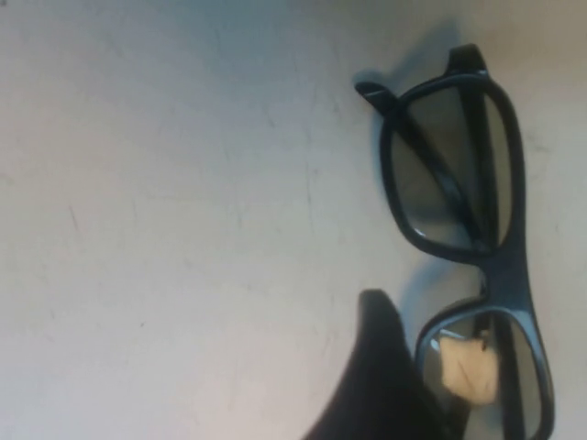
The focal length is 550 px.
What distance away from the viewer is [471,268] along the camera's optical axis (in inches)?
8.64

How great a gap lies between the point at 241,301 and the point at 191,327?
21 millimetres

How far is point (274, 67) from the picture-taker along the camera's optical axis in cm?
20.0

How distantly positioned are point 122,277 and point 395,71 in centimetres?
12.5

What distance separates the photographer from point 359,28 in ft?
0.657

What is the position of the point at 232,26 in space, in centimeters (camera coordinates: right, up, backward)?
(-2.1, 7.3, -19.8)

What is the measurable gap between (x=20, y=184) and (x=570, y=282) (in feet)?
0.692

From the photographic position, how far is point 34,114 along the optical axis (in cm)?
19.2

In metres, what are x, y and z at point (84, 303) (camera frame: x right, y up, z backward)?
(-0.075, -0.026, -0.204)

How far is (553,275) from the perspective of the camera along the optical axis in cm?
22.4

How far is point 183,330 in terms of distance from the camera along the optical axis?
21.0 centimetres

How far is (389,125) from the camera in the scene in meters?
0.205

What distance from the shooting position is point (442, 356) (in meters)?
0.207

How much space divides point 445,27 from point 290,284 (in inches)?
4.35

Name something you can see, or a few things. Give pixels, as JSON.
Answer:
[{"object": "glasses", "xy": [509, 266]}]
